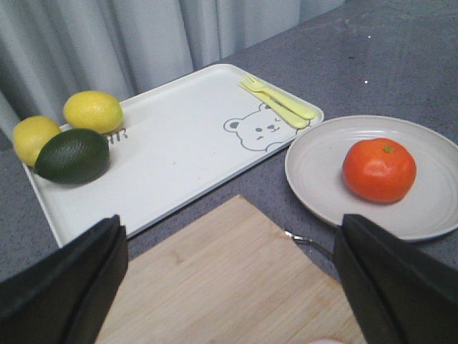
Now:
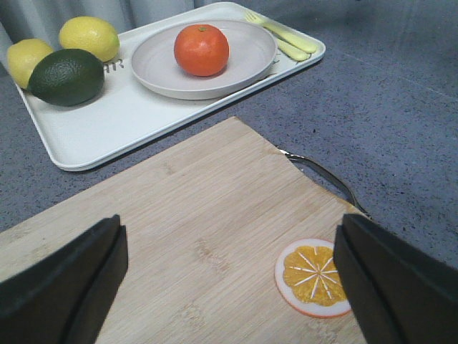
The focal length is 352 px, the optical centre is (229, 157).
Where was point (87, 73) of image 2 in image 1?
[94, 153]
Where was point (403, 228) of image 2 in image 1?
hidden
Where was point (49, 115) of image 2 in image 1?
[55, 194]
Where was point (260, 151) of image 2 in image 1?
[267, 235]
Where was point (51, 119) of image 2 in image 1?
[57, 198]
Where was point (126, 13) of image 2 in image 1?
[128, 78]
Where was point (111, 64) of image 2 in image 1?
[115, 134]
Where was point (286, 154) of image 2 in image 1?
[293, 238]
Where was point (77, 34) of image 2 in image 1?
[81, 110]
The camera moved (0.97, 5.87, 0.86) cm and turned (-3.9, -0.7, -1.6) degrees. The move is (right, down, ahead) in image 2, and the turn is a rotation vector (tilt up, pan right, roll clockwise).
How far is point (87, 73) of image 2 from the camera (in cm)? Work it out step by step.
In image 1: (94, 153)
Lens distortion: small
Corrected for the turn = (94, 153) rotated by (3.9, 0.7, 1.6) degrees = (99, 125)
Parallax in y = 125 - 73 = 52 px
Pixels from centre = 125 - 157 = -32 px
Depth = (focal length · move down - pixels from centre · move ahead) / parallax = (352 · 5.87 - (-32) · 0.86) / 52 = (2066.24 - (-27.52)) / 52 = 2093.76 / 52 = 40.3 cm
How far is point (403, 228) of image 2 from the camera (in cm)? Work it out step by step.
In image 1: hidden, so can't triangulate
Depth ≈ 28.5 cm
